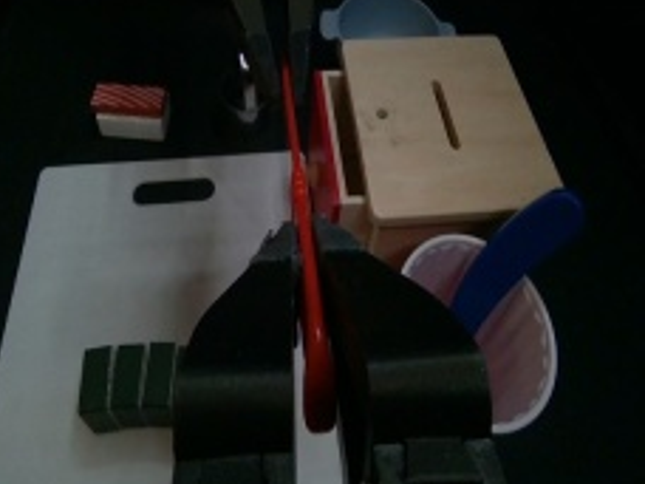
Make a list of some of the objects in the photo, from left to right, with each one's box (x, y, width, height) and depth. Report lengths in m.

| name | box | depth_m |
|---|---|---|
| green block | [76, 345, 43, 88] | 0.313 |
| red and white block | [91, 82, 79, 60] | 0.455 |
| green block | [110, 345, 34, 82] | 0.330 |
| green block | [141, 342, 37, 85] | 0.315 |
| wooden box | [308, 34, 255, 235] | 0.348 |
| white plastic cup | [402, 235, 155, 198] | 0.304 |
| blue spatula | [450, 187, 136, 147] | 0.272 |

